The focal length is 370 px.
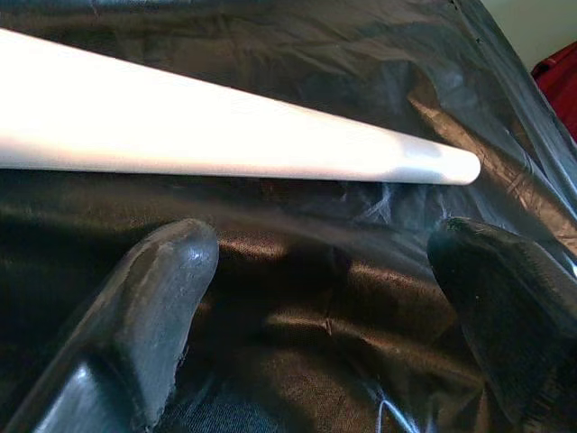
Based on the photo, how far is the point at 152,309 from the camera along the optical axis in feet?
0.210

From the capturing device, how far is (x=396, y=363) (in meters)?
0.133

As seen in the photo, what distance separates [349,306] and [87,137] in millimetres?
97

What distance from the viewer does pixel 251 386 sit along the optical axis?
0.107m

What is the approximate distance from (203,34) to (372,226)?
5.00 inches

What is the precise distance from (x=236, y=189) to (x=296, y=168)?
0.074 ft

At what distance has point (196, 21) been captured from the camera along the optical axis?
18.3cm

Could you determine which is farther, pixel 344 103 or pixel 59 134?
pixel 344 103

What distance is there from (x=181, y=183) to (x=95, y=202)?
0.090ft

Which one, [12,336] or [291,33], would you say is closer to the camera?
[12,336]

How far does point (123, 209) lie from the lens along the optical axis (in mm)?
103

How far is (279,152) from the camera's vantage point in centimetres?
12.1

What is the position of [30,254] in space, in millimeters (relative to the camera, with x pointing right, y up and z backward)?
(-66, -10, -92)

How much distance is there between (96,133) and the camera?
0.290 feet

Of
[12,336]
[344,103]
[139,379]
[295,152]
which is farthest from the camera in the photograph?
[344,103]

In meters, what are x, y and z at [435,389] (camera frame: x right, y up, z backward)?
(0.054, -0.065, -0.138)

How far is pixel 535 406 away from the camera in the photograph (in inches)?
2.50

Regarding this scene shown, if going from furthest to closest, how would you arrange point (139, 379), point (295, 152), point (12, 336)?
point (295, 152), point (12, 336), point (139, 379)

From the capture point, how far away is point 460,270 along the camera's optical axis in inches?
3.37

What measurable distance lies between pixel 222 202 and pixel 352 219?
62 mm

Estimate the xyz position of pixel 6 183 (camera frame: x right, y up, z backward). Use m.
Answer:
(-0.073, 0.009, -0.093)

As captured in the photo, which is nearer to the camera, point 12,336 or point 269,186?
point 12,336

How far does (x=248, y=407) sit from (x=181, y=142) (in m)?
0.077
